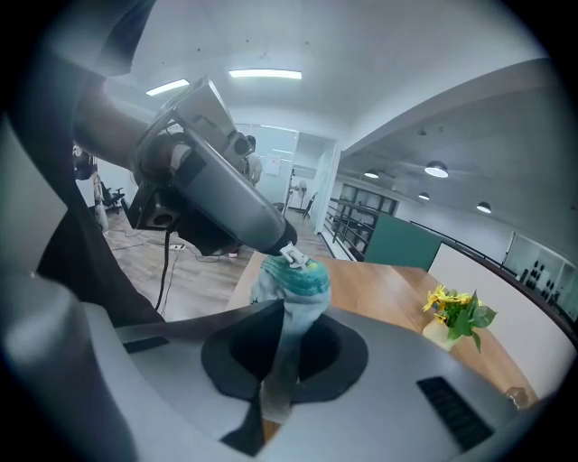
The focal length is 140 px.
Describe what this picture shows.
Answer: A wide-angle view from a robot shows a mechanical arm and a teal and white item in front of a wooden table with yellow flowers, in a bright white room with a green partition.
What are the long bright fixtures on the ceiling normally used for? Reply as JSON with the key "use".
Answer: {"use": "lighting a room"}
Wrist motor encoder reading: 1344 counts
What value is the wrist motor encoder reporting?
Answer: The wrist motor encoder is reporting 1344 counts.
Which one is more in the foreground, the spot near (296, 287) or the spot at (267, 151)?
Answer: The spot near (296, 287).
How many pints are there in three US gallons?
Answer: There are 24 US pints in three US gallons.
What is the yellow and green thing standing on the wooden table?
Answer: A bunch of flowers
